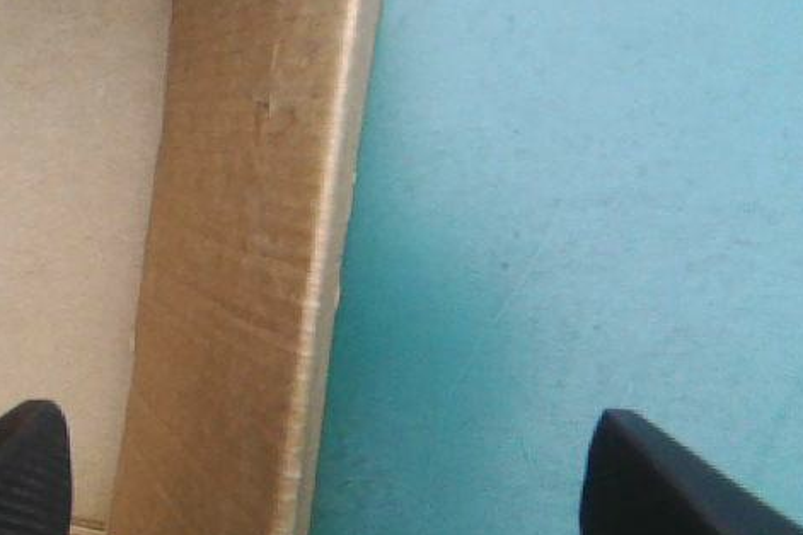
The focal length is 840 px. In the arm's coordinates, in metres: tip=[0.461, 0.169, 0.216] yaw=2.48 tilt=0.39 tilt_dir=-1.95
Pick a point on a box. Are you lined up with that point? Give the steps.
Box: pixel (16, 86)
Spot straight below the gripper: (370, 356)
Error right in the image ≈ -0.108 m
Error up in the image ≈ 0.080 m
Image right, in the arm's axes = (cos(yaw), sin(yaw)) = (cos(2.48), sin(2.48)) = (-0.789, 0.614)
Image up, in the arm's axes = (-sin(yaw), cos(yaw)) = (-0.614, -0.789)
Move = error right · image right + error up · image up = -0.108 · (-0.789, 0.614) + 0.080 · (-0.614, -0.789) = (0.036, -0.129) m
Goal = tip + move = (0.461, 0.169) + (0.036, -0.129) = (0.497, 0.040) m
Distance to move = √(0.036² + (-0.129)²) = 0.134 m
Lined up (within 0.02 m)? 0.134 ≥ 0.02, so no
